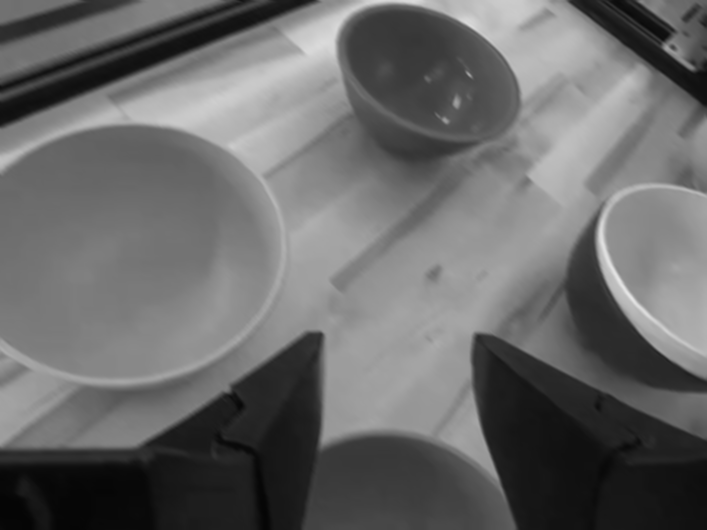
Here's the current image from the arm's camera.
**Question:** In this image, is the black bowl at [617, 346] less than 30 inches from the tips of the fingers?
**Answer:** yes

